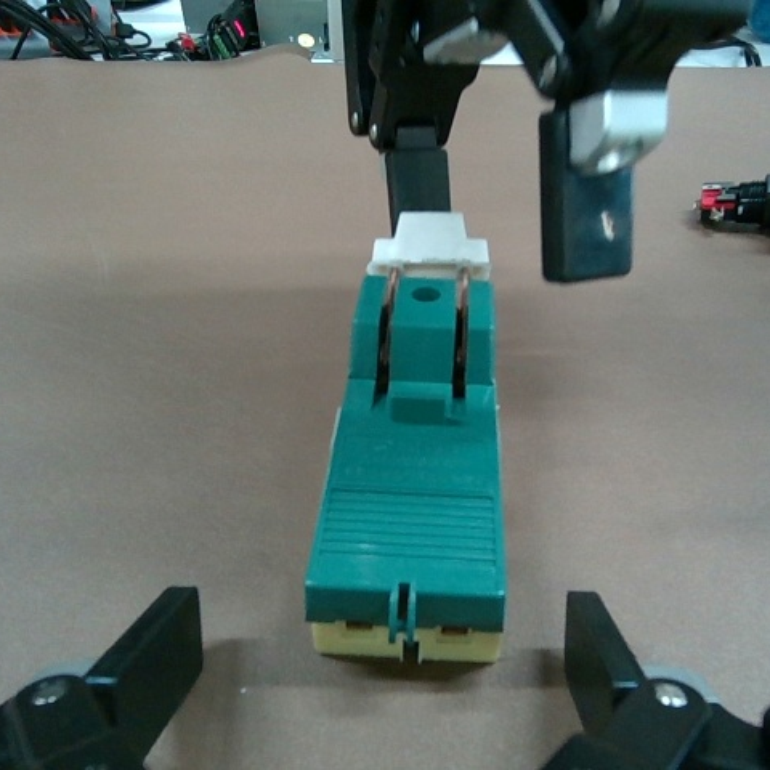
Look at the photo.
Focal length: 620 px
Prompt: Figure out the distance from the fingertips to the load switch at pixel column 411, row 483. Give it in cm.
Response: 4.2 centimetres

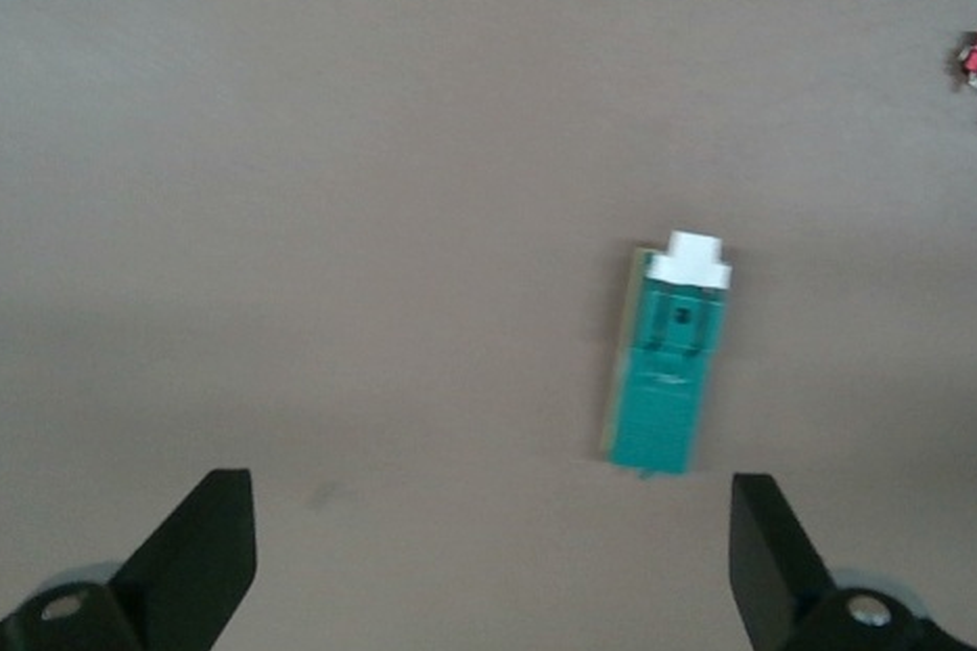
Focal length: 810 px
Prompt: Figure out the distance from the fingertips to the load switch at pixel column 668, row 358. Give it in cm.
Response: 28.9 centimetres

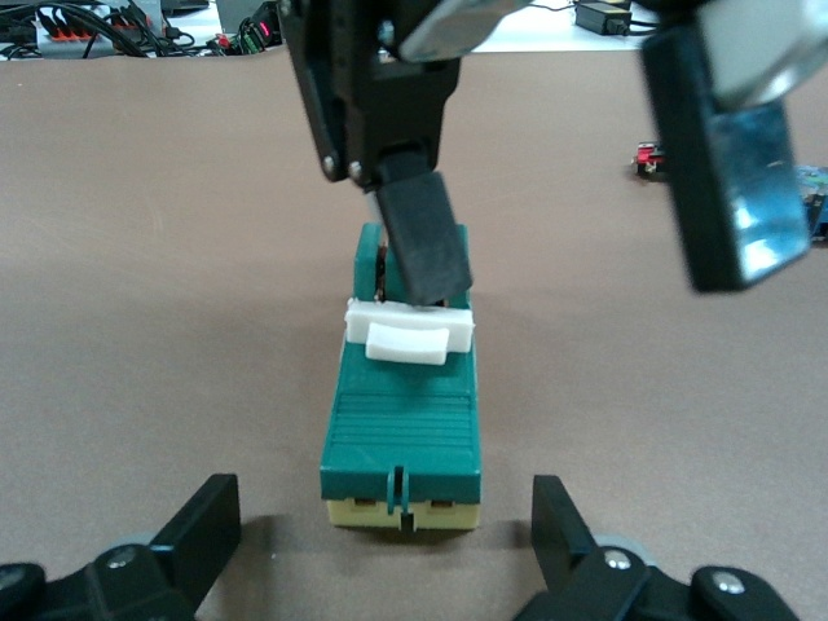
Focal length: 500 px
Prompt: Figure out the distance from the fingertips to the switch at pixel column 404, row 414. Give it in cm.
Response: 3.9 centimetres

